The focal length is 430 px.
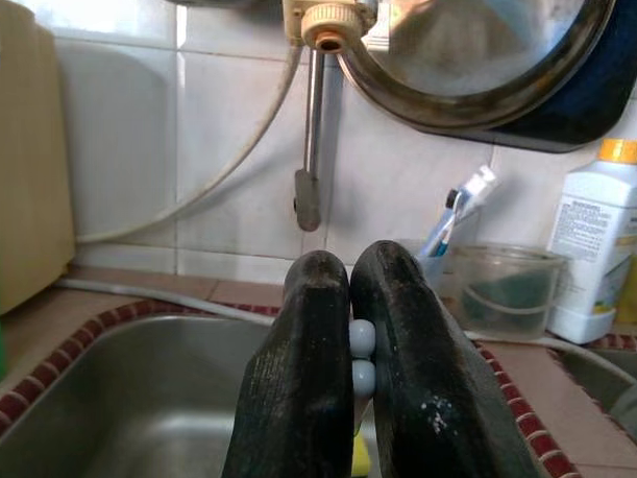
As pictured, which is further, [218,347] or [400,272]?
[218,347]

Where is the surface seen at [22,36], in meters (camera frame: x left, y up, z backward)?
(0.271, 0.186, -0.381)

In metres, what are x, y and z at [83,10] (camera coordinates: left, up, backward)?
(0.259, 0.252, -0.459)

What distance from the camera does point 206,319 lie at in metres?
0.472

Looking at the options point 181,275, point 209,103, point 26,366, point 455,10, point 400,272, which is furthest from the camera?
point 181,275

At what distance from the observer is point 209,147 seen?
19.72 inches

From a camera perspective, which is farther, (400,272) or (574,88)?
(574,88)

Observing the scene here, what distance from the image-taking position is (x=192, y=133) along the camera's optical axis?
49.6cm

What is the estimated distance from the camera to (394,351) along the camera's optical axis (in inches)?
2.59

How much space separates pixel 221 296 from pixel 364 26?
34.2cm

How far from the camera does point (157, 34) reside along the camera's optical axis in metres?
0.467

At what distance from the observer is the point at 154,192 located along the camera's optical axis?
516 millimetres

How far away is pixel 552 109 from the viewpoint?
0.450 metres

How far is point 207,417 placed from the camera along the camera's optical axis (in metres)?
0.492

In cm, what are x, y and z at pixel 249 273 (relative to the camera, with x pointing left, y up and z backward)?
(9.0, -4.6, -54.9)

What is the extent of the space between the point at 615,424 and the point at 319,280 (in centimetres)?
40.2

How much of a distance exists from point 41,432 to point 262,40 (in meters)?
0.431

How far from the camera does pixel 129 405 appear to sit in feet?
1.480

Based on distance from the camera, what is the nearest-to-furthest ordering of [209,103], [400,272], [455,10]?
[400,272] → [455,10] → [209,103]

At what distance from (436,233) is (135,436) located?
0.398 m

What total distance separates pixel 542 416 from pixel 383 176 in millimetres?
301

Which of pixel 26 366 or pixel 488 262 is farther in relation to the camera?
pixel 488 262
